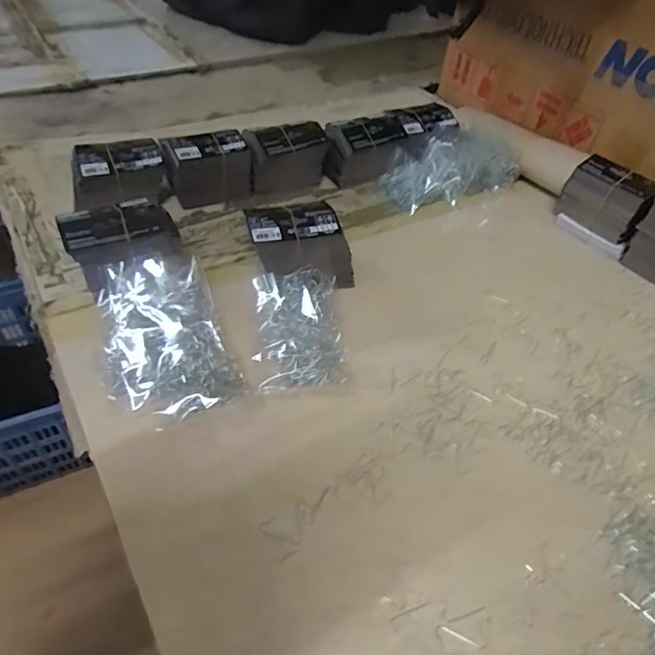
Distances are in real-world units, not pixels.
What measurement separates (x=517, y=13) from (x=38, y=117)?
0.801m

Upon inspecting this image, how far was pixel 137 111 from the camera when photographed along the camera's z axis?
0.852 metres

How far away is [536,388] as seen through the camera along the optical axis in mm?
506

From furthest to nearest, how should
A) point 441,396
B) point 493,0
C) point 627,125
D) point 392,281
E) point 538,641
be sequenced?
point 493,0
point 627,125
point 392,281
point 441,396
point 538,641

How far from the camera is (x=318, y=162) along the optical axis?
71.3 cm

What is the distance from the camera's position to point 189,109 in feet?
2.935

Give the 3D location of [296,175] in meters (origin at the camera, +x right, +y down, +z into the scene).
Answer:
(-0.042, -0.211, 0.709)

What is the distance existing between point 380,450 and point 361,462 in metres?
0.021

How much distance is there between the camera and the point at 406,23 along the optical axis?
1245 mm

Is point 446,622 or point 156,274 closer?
point 446,622

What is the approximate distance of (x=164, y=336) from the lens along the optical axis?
480mm

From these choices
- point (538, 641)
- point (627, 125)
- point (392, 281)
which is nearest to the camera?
point (538, 641)

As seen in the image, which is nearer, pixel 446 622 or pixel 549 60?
pixel 446 622

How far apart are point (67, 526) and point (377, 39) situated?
128.1 centimetres

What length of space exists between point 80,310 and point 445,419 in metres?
0.383

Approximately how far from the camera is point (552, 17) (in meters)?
0.749

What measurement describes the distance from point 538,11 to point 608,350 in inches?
21.53

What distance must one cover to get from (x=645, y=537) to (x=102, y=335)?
1.667 ft

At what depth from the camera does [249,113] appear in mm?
919

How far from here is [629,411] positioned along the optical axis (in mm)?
495

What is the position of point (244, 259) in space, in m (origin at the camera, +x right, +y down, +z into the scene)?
(-0.099, -0.081, 0.612)

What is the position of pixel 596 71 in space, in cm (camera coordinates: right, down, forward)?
(38.7, -36.7, 73.5)
